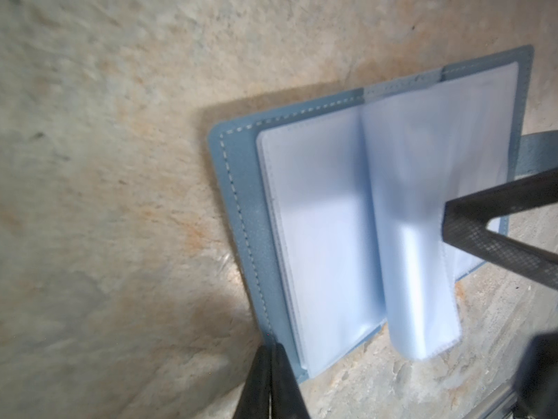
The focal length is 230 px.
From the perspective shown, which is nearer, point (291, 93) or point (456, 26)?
point (291, 93)

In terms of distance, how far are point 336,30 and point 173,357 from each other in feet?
0.389

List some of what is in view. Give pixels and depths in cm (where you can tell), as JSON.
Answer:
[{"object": "clear sleeves", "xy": [417, 271]}, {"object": "card holder", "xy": [236, 217], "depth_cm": 7.7}]

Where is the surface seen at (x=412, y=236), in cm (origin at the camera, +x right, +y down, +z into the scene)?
(5.2, 1.0, 9.4)

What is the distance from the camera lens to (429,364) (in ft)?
0.536

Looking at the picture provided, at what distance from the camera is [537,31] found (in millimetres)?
145

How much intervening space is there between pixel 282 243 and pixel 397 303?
0.061m

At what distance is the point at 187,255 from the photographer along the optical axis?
73 millimetres

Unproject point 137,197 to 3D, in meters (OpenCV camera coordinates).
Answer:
(-0.040, -0.003, 0.064)

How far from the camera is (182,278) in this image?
2.88 inches

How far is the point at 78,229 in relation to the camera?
0.192 ft

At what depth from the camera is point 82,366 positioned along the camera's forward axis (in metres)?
0.063

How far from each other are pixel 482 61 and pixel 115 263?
17.8 cm

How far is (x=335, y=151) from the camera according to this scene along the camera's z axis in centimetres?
8.9

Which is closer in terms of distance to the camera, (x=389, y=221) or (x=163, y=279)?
(x=163, y=279)

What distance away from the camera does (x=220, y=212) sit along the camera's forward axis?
7.5 cm

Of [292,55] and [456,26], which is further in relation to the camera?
[456,26]

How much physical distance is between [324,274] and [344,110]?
0.059 metres
